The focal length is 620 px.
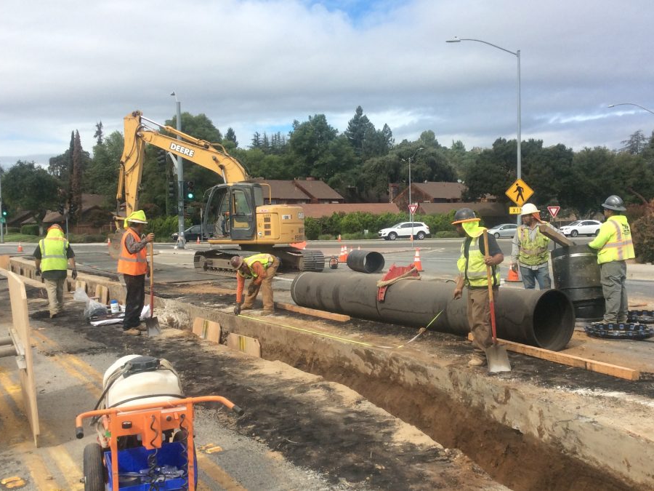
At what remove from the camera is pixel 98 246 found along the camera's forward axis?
49.0 m

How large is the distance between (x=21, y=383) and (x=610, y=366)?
5.92 m

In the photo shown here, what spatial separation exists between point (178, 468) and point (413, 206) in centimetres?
3679

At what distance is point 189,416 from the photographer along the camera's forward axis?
12.2 ft

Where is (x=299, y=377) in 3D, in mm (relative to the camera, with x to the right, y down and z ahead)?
(-338, 1594, 7468)

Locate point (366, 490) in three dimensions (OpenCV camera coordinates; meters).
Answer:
(0.29, 1.76, 4.43)

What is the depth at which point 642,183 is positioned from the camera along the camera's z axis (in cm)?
6900

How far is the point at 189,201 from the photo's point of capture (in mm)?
26845

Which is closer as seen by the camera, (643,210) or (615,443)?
(615,443)

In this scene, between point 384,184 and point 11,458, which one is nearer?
point 11,458

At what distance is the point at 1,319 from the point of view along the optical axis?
12.0 m

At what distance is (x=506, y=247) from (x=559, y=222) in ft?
96.9

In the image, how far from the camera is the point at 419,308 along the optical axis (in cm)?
800

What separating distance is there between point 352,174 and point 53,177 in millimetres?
37476

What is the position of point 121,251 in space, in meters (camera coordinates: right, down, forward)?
(-3.21, 0.09, 9.69)

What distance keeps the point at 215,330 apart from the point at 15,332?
13.8 ft

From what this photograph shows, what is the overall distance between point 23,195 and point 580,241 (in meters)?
61.5

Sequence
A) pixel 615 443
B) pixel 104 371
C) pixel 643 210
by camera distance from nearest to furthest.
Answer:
pixel 615 443
pixel 104 371
pixel 643 210

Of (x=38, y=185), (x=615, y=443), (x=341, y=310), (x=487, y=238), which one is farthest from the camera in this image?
(x=38, y=185)

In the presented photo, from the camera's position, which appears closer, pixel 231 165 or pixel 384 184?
pixel 231 165

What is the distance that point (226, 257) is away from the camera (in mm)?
18620

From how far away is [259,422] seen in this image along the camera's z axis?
19.4 ft

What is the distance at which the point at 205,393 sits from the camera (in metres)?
6.87
